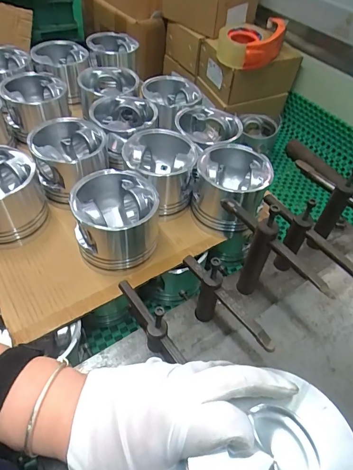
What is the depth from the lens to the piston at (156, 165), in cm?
53.4
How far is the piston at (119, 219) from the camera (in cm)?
46.4
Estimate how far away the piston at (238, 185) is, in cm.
52.4
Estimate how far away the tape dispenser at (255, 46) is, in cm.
75.1
